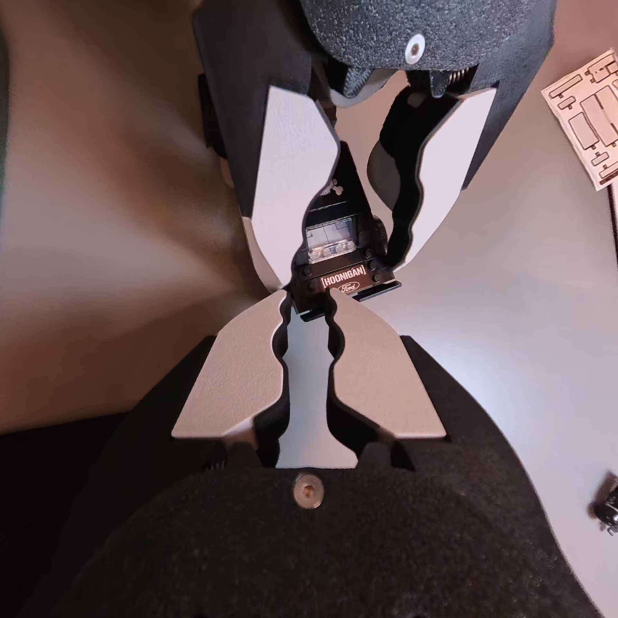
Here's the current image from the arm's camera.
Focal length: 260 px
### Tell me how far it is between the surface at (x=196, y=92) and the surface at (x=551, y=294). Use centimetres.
roughly 31.5 cm

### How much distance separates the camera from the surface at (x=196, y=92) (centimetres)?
roughly 17.2 cm

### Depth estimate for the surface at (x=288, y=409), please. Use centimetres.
roughly 7.7 cm

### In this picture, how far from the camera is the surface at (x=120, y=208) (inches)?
roughly 6.1 in

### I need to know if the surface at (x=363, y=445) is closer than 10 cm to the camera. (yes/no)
yes

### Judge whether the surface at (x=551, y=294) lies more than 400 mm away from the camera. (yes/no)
no

